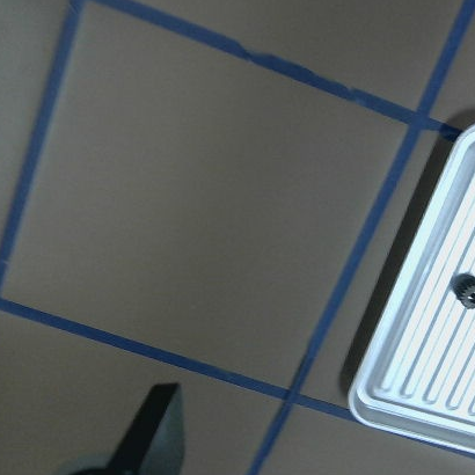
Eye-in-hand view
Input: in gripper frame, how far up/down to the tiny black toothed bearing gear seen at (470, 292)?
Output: You'd move 3.7 centimetres down.
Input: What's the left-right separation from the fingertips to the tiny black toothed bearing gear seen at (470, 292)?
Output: 11.2 centimetres to the right, roughly.
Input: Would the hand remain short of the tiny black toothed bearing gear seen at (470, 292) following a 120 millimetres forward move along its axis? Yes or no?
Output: yes
